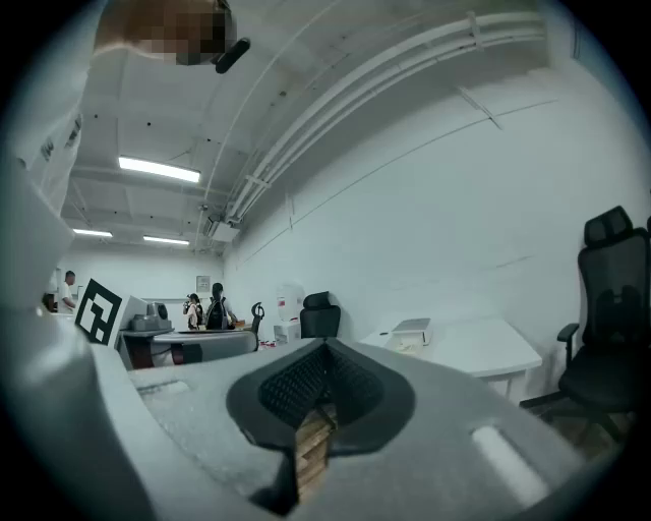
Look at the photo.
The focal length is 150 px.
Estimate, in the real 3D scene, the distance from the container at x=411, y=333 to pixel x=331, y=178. 1.75 metres
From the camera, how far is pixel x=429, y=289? 0.96 metres
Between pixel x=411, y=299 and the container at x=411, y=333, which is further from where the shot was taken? pixel x=411, y=299
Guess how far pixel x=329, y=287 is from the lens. 1.60 metres
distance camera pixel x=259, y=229 2.93 metres
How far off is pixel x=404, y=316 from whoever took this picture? 1.06 metres
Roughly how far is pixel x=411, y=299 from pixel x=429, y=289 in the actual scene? 0.16 metres
